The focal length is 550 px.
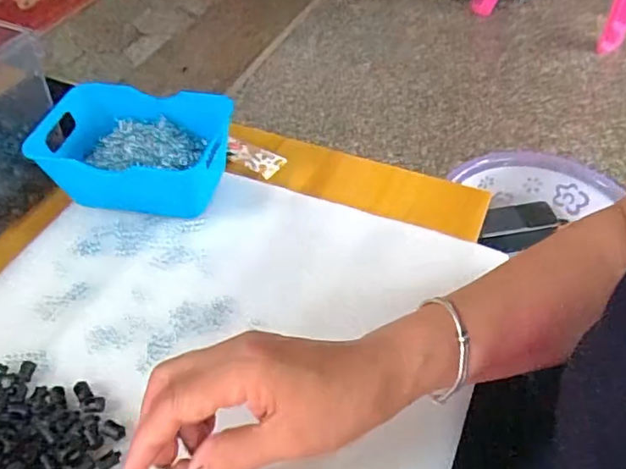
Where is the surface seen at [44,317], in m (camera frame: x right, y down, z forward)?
(-0.201, 0.063, 0.421)

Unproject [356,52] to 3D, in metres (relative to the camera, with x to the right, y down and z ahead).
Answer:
(0.125, -0.521, 1.572)

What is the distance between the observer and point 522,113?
4.629ft

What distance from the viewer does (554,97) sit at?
4.771ft

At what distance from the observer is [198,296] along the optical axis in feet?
1.401

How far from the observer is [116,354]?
0.398m

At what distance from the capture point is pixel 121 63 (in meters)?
1.511

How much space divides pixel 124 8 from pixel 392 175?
1.257 m

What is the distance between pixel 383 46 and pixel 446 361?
57.55 inches

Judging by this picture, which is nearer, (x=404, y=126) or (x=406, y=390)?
(x=406, y=390)

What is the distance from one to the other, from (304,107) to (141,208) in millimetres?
1001

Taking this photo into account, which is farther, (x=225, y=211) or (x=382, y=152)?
(x=382, y=152)

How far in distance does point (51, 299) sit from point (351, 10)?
1578 mm

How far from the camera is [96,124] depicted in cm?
50.9

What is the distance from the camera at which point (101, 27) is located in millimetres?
1464

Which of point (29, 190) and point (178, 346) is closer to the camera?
point (178, 346)

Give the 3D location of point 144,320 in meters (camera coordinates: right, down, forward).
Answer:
(-0.125, 0.064, 0.415)

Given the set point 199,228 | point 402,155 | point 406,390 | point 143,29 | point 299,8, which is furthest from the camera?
point 299,8

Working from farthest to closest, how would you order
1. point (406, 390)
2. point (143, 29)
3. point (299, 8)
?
point (299, 8), point (143, 29), point (406, 390)

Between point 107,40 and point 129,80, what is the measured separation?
0.371 ft

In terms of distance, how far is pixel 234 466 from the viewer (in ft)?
0.873

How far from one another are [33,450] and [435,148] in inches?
44.59

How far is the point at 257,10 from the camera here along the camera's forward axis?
1.678 metres
